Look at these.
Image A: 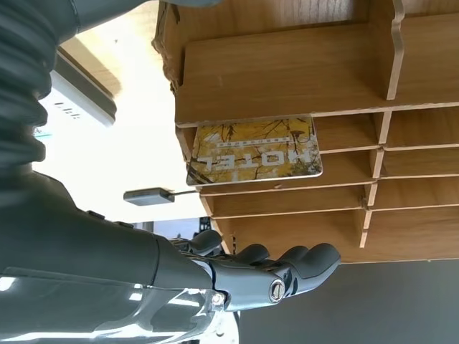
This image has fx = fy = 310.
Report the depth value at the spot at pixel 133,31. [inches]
8.0 inches
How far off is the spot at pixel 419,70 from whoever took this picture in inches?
5.3 inches
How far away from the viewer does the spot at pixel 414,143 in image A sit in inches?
5.8 inches
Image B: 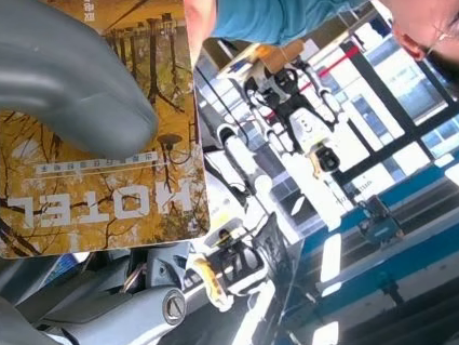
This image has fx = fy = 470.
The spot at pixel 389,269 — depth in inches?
156.8 inches
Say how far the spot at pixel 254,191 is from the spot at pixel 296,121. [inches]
84.9 inches
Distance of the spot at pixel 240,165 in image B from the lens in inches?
87.4 inches
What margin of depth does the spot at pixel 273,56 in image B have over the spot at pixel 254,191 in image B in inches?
15.0 inches
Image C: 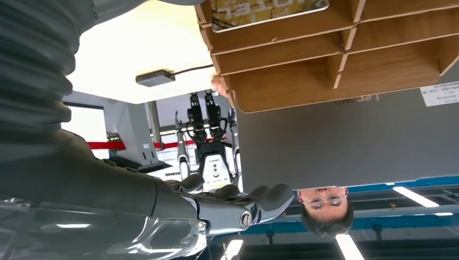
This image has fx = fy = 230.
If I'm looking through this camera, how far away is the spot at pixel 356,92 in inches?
8.8 inches
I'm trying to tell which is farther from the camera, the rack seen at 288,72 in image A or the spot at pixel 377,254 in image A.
the spot at pixel 377,254 in image A
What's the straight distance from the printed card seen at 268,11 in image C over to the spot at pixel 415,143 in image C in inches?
11.9 inches
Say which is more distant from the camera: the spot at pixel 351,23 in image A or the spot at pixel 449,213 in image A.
the spot at pixel 449,213 in image A
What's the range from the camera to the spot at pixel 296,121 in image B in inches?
167.3 inches
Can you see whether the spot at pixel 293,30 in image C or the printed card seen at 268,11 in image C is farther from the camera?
the spot at pixel 293,30 in image C
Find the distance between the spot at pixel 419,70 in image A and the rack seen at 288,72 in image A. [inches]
2.4 inches
